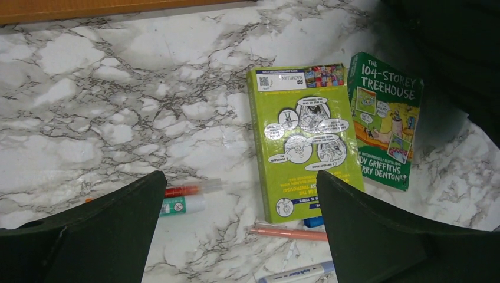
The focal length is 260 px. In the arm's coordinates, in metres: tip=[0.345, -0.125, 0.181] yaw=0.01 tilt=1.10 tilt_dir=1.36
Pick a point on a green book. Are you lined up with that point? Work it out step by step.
Green book: at (304, 135)
Spot straight below the gripper: (191, 183)
Gap right in the picture ~ 0.137 m
Gap up in the picture ~ 0.061 m
Picture right, in the arm's axes = (cos(yaw), sin(yaw)) = (cos(0.01), sin(0.01)) = (1.000, 0.010)
Picture up, in the arm's axes = (-sin(yaw), cos(yaw)) = (-0.010, 1.000)
Move = gap right * picture right + gap up * picture up = 0.137 * (1.000, 0.010) + 0.061 * (-0.010, 1.000) = (0.136, 0.062) m
Goal = tip + move = (0.345, -0.125) + (0.136, 0.062) = (0.481, -0.063) m
Length of the move = sqrt(0.136**2 + 0.062**2) = 0.149 m
Lined up (within 0.02 m)? 0.149 >= 0.02, so no
